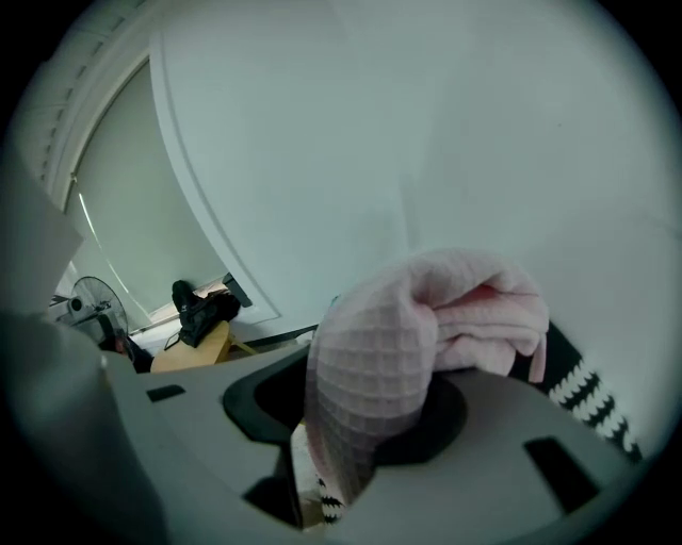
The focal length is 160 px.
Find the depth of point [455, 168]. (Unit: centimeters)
Approximately 57.6 centimeters.

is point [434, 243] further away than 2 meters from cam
no

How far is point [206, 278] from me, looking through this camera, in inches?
Point [206, 278] sits about 40.9 inches away.

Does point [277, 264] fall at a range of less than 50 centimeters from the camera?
no

